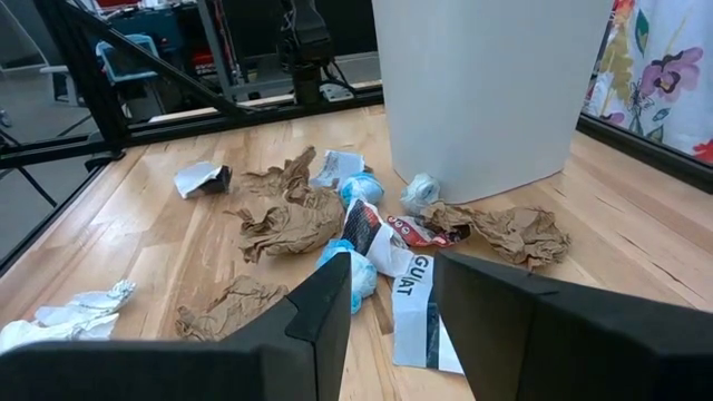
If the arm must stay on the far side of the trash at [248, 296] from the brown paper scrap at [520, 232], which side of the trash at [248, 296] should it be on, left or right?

Left.

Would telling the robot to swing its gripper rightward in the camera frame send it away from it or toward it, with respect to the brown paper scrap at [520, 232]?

Toward it.

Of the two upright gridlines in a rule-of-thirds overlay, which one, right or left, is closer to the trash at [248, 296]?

Left.

